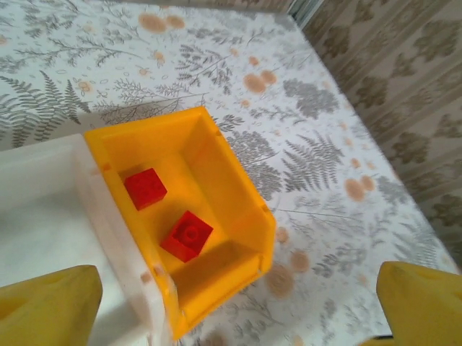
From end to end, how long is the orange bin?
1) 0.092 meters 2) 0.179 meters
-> 2
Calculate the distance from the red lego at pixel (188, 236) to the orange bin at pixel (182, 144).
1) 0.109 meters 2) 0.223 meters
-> 1
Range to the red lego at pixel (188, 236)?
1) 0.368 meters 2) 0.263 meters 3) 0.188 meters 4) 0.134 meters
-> 2
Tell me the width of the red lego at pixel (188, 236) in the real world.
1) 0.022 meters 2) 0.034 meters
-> 2
